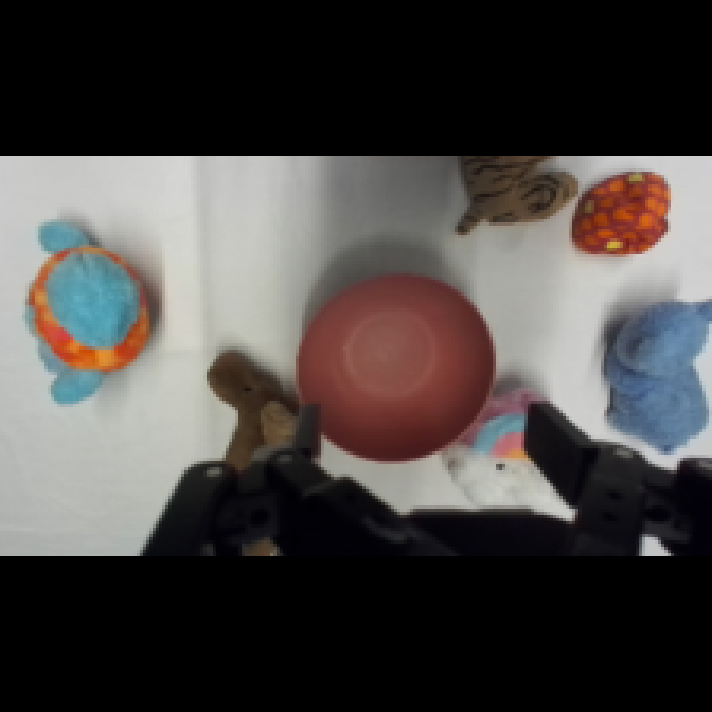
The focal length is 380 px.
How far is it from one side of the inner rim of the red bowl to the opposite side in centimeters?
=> 16.2
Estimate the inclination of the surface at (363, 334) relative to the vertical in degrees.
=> 87
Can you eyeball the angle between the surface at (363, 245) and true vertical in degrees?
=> 90
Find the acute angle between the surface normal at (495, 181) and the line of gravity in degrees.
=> 42
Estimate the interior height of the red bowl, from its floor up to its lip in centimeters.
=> 5.3
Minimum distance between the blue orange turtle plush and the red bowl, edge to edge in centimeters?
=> 14.3
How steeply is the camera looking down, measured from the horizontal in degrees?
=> 74
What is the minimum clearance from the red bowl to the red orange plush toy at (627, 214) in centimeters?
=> 11.2
